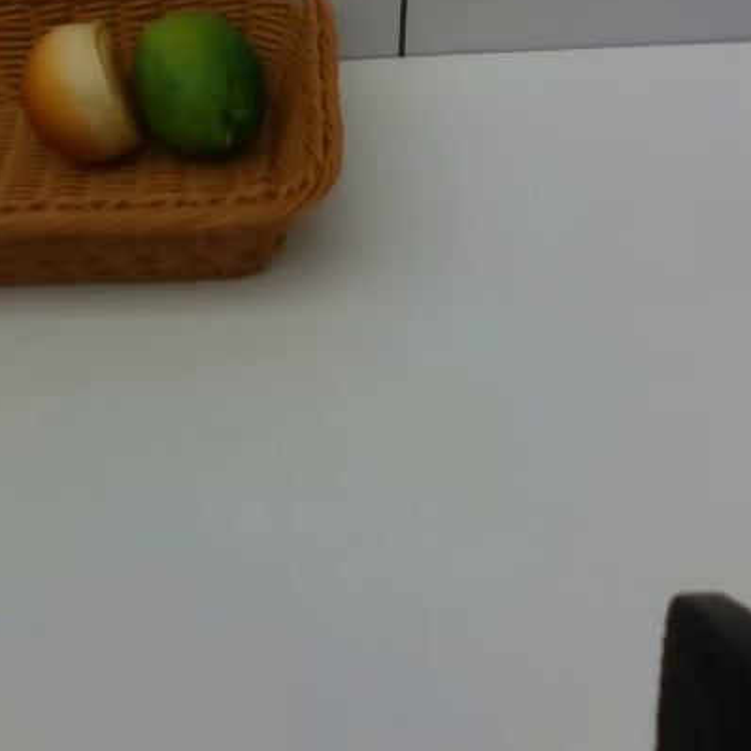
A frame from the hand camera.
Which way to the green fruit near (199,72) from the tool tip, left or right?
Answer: left
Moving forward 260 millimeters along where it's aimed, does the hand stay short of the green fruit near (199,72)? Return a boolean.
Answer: True
